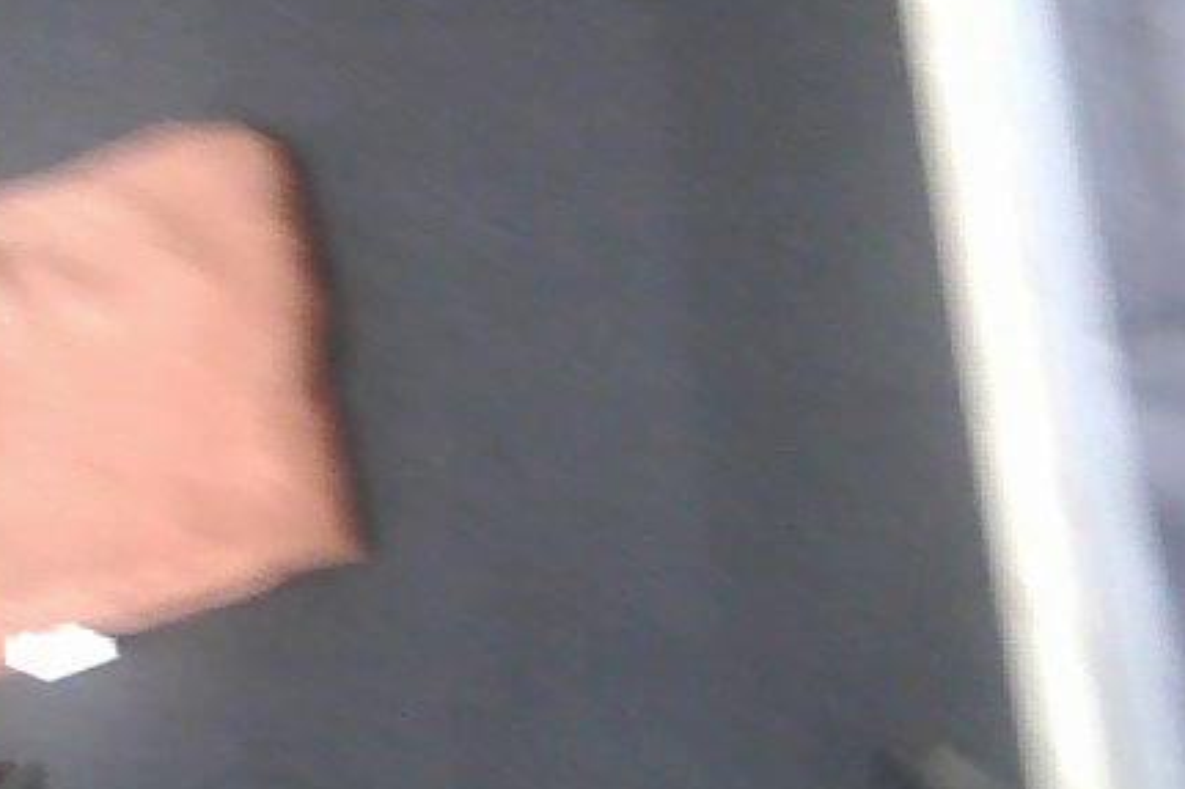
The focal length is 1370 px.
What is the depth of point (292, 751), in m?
0.451
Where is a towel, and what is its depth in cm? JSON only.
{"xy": [92, 391], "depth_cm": 46.7}
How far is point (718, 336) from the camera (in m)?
0.438
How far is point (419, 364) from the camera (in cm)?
46.0
